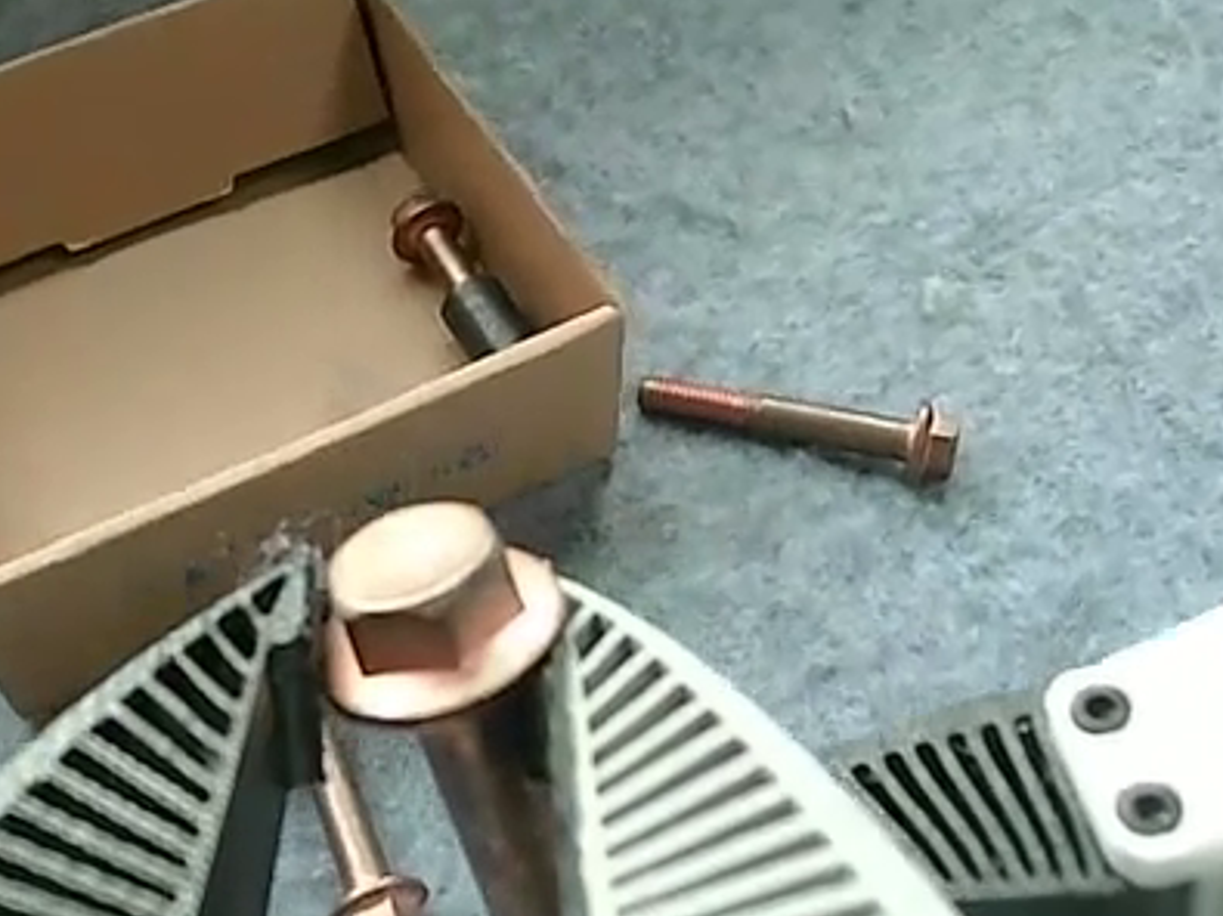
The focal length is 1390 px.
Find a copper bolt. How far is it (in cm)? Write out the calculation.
Location: (918, 440)
Edges: (648, 416), (953, 446)
Span in pixels = sqrt((953 - 648)^2 + (446 - 416)^2) = 306 px
Actual span ≈ 7.1 cm
Distance from the camera = focal length * actual span / span in pixels = 1390 * 7.1 / 306 = 32.3 cm
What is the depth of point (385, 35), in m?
0.38
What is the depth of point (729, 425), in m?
0.34
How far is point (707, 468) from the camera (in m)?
0.34
